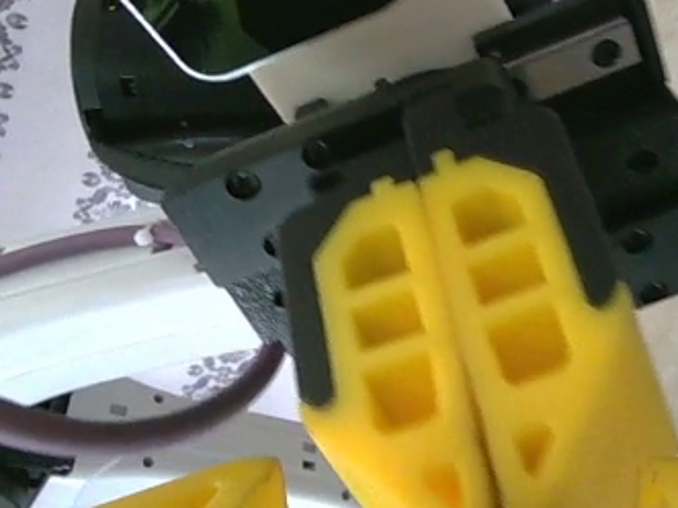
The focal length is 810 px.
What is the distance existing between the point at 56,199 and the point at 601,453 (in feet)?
2.27

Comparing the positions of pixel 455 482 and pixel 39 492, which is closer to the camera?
pixel 455 482

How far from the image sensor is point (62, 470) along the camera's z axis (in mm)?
399

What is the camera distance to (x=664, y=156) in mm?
156

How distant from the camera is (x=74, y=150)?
0.71 meters

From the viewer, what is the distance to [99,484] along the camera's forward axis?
1.340 feet

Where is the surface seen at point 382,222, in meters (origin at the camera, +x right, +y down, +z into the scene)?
(0.007, -0.005, 0.132)

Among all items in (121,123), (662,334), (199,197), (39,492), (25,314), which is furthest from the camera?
(662,334)

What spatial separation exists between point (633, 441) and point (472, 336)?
2.6 cm

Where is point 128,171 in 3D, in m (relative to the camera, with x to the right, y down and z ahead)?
(-0.061, -0.025, 0.245)

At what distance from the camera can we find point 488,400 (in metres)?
0.11

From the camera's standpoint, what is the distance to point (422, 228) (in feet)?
0.42

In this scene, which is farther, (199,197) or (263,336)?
(263,336)

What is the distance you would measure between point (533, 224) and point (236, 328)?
0.20 meters

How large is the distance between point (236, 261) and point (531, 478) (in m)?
0.09

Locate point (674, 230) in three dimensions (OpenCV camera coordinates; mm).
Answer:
(70, -5, 160)

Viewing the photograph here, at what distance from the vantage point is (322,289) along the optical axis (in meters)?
0.13

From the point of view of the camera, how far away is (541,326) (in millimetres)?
112

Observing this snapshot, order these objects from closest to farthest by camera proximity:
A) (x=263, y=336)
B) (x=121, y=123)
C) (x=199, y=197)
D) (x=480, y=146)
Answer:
(x=480, y=146)
(x=199, y=197)
(x=263, y=336)
(x=121, y=123)

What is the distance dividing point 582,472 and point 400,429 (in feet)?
0.09

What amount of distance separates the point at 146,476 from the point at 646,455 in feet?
1.14

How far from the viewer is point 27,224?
742 mm
